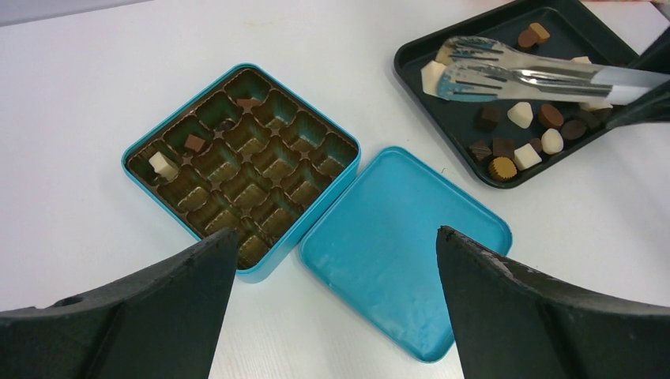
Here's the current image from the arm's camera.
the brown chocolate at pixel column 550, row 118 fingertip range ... 42.3 cm.
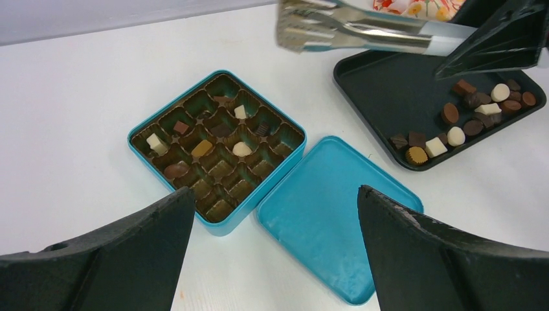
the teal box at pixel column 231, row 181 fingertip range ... 25.7 cm.
